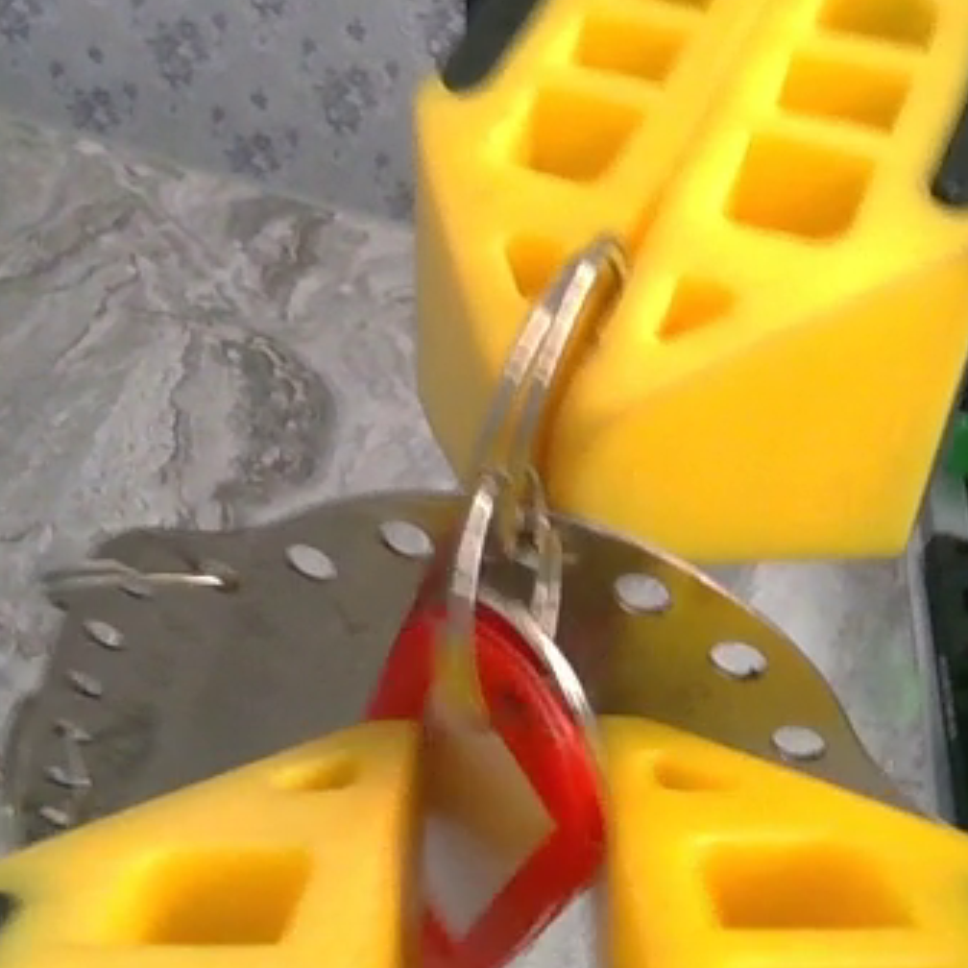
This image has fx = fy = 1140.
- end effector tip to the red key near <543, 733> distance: 15 millimeters
